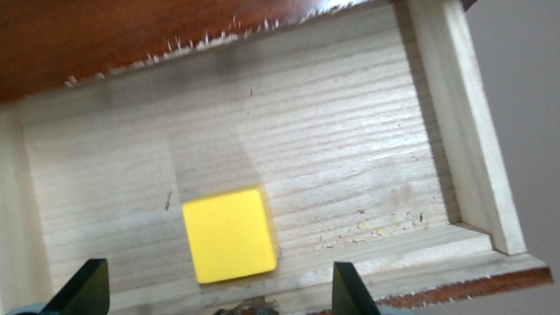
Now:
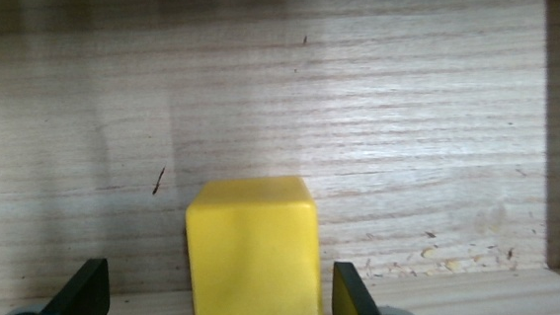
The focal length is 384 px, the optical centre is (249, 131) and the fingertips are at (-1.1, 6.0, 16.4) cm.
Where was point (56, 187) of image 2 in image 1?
[101, 214]
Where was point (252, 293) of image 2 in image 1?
[230, 255]
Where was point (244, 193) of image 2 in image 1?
[220, 195]
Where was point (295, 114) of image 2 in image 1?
[252, 141]
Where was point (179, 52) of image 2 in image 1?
[172, 113]
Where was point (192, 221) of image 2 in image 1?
[186, 215]
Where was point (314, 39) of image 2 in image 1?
[257, 90]
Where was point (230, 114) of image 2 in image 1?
[210, 148]
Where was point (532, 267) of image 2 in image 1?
[439, 224]
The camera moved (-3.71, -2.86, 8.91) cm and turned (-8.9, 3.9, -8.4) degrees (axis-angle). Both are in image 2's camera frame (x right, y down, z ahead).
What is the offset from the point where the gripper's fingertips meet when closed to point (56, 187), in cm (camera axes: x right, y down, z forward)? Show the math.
In image 1: (101, 214)
Lens distortion: small
Corrected for the turn = (101, 214) rotated by (8.9, -3.9, 8.4) degrees = (67, 130)
Shift in y = 130 − 187 = -57 px
Pixels from centre = 130 − 131 = -1 px
Depth = (focal length × move down − pixels from centre × move ahead) ÷ shift = (384 × (-2.86) − (-1) × 8.91) ÷ (-57) = (-1098.24 − (-8.91)) ÷ (-57) = -1089.33 ÷ (-57) = 19.1 cm
Right of the camera = (x − centre x) × depth ÷ focal length = (56 − 249) × 19.1 ÷ 384 = -9.6 cm
Down from the camera = (y − centre y) × depth ÷ focal length = (187 − 131) × 19.1 ÷ 384 = 2.8 cm
From the fingertips = (right, down, depth) − fingertips = (-9.6, 2.8, 19.1) − (-1.1, 6.0, 16.4) = (-8.5, -3.2, 2.7) cm
If I closed now, would that point be between the fingertips? no
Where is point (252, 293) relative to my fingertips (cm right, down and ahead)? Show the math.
In image 1: (230, 255)
Lens distortion: small
Corrected for the turn = (230, 255) rotated by (8.9, -3.9, 8.4) degrees = (192, 187)
Shift in y = 187 − 293 = -106 px
Pixels from centre = 187 − 131 = 56 px
Depth = (focal length × move down − pixels from centre × move ahead) ÷ shift = (384 × (-2.86) − 56 × 8.91) ÷ (-106) = (-1098.24 − 498.96) ÷ (-106) = -1597.2 ÷ (-106) = 15.1 cm
Right of the camera = (x − centre x) × depth ÷ focal length = (252 − 249) × 15.1 ÷ 384 = 0.1 cm
Down from the camera = (y − centre y) × depth ÷ focal length = (293 − 131) × 15.1 ÷ 384 = 6.4 cm
From the fingertips = (right, down, depth) − fingertips = (0.1, 6.4, 15.1) − (-1.1, 6.0, 16.4) = (1.2, 0.4, -1.3) cm
If I closed now, would that point be between the fingertips? yes
